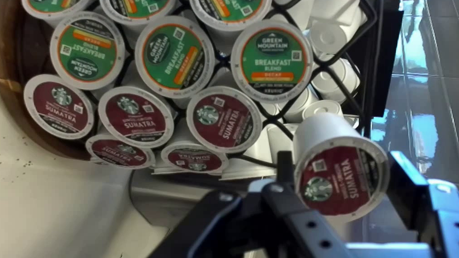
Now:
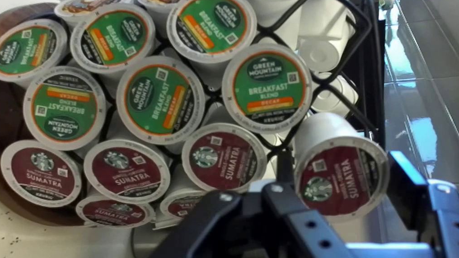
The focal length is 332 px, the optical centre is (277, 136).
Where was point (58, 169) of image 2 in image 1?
[75, 105]
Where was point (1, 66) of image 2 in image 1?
[33, 3]
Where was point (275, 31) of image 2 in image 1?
[288, 10]
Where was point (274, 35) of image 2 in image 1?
[287, 13]
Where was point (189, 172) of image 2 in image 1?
[192, 126]
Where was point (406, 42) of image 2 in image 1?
[426, 36]
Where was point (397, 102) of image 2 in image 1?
[403, 95]
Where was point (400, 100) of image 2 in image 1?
[407, 94]
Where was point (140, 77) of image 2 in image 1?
[159, 33]
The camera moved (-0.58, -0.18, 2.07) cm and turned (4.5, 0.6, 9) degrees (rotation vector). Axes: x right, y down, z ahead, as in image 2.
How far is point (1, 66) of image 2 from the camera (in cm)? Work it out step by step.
In image 1: (33, 3)
Lens distortion: small
With the camera's turn undone = (33, 3) rotated by (-4.5, -0.6, -9) degrees = (18, 70)
Shift in x = 18 - 1 = 17 px
Pixels from centre = 18 - 277 = -259 px
Depth = (focal length * move right - pixels from centre * move ahead) / shift = (332 * (-0.58) - (-259) * 2.07) / 17 = (-192.56 - (-536.13)) / 17 = 343.57 / 17 = 20.2 cm
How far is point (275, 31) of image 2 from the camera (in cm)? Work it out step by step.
In image 1: (288, 10)
Lens distortion: small
With the camera's turn undone = (288, 10) rotated by (-4.5, -0.6, -9) degrees = (267, 39)
Shift in x = 267 - 275 = -8 px, too small to triangulate
Estimated depth: about 19.5 cm
